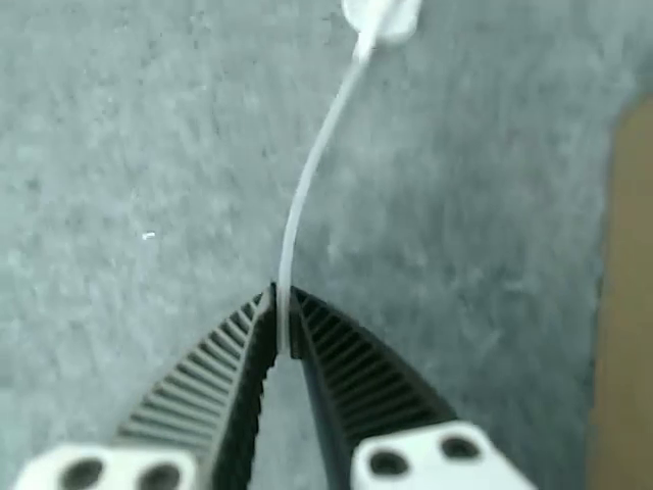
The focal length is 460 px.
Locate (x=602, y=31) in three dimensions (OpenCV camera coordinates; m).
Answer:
(0.092, -0.071, 0.152)

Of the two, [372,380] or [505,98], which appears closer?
[372,380]

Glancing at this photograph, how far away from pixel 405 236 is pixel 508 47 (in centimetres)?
7.3

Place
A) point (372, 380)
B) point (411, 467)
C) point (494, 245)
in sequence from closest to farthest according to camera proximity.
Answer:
point (411, 467) → point (372, 380) → point (494, 245)

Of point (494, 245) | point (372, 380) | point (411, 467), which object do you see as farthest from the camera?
point (494, 245)

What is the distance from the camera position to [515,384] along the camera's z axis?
0.146 m

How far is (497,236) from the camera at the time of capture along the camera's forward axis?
15.0 cm

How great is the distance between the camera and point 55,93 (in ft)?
0.564

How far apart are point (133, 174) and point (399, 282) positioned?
0.332 feet

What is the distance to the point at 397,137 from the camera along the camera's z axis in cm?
15.6

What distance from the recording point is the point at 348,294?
15.3 cm

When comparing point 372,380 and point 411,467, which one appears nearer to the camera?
point 411,467

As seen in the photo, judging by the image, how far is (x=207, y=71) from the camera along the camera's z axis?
0.545ft

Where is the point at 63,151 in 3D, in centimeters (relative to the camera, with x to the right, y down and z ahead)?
(-9.5, -3.5, 16.9)

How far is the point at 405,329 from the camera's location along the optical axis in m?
0.150

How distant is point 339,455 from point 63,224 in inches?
5.37

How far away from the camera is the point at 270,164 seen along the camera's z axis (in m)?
0.160

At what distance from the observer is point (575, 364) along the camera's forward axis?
0.475ft

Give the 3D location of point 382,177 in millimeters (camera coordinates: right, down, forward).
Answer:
(19, -24, 155)

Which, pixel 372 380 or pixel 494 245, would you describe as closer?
pixel 372 380

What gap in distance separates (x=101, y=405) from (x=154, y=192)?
75mm

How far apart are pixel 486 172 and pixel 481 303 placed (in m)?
0.043

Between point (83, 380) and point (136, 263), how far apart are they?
4.3 cm
